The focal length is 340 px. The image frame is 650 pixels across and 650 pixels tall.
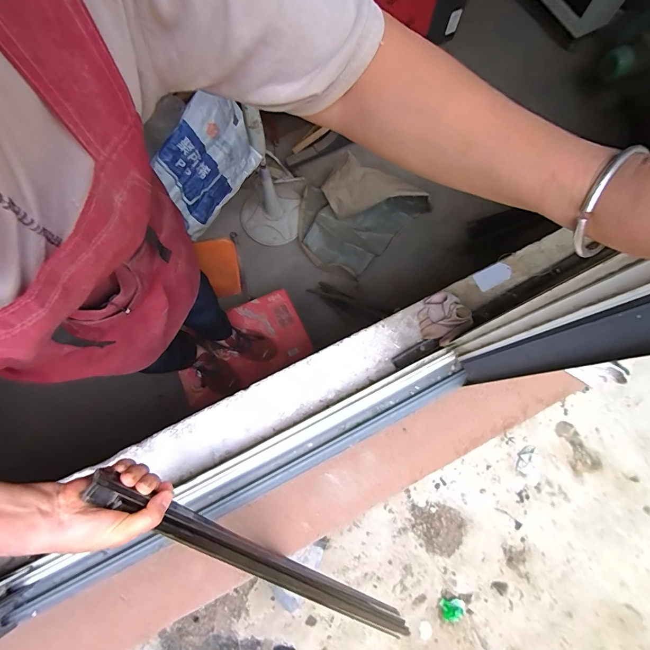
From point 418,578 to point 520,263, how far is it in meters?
1.276

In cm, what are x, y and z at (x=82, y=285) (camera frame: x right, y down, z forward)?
(-20.5, -3.3, 28.7)

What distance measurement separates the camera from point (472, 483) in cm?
140.1

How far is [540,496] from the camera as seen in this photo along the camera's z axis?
1.387 metres

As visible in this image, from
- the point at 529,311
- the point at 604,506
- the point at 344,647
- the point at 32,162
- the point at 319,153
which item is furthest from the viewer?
the point at 319,153

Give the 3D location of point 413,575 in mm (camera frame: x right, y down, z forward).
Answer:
(343, 974, 1319)

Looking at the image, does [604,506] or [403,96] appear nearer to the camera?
[403,96]

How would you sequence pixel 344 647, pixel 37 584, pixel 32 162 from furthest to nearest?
pixel 344 647 → pixel 37 584 → pixel 32 162

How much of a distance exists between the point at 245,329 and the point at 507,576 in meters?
1.413

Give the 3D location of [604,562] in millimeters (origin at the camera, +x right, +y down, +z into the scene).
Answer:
(1107, 940, 1343)

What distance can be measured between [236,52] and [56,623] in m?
0.858

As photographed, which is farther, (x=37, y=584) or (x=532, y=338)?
(x=37, y=584)

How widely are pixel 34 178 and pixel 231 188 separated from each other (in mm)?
1391

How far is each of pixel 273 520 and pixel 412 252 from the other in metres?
1.530

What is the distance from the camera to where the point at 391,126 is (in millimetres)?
265

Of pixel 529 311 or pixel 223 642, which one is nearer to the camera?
pixel 529 311

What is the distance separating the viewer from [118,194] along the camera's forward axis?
0.266 metres

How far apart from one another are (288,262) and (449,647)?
174.9cm

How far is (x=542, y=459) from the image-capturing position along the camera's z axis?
1413 mm

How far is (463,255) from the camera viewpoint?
5.796ft

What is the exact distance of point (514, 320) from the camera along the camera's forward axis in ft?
1.363

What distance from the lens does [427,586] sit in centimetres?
131.1

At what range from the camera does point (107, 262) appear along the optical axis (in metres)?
0.299
